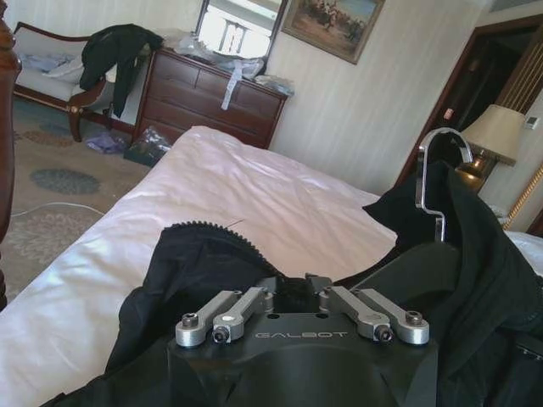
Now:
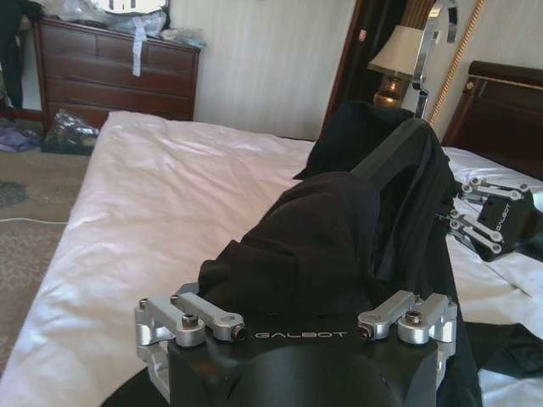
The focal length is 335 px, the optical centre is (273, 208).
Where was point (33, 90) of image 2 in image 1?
[134, 105]
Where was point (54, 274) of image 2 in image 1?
[95, 229]
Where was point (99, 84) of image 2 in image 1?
[189, 110]
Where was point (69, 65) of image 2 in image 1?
[170, 90]
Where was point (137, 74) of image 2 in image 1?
[225, 108]
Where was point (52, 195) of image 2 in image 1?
[119, 194]
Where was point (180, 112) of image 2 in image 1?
hidden
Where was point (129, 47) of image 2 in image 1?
[224, 84]
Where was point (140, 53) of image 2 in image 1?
[232, 91]
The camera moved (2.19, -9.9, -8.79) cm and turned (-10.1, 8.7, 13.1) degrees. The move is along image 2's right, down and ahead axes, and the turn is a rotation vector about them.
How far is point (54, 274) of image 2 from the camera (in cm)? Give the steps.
Match in image 1: (95, 229)
Lens distortion: small
Corrected for the turn = (95, 229) rotated by (10.1, -8.7, -13.1) degrees = (29, 219)
Shift in y = 219 - 274 = -55 px
Pixels from centre = 219 - 208 = 11 px
Depth = (focal length · move down - pixels from centre · move ahead) / shift = (335 · (-9.9) - 11 · (-8.79)) / (-55) = (-3316.5 - (-96.69)) / (-55) = -3219.81 / (-55) = 58.5 cm
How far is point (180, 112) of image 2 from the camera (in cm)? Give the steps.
Match in image 1: hidden, so can't triangulate
Estimated depth ≈ 292.9 cm
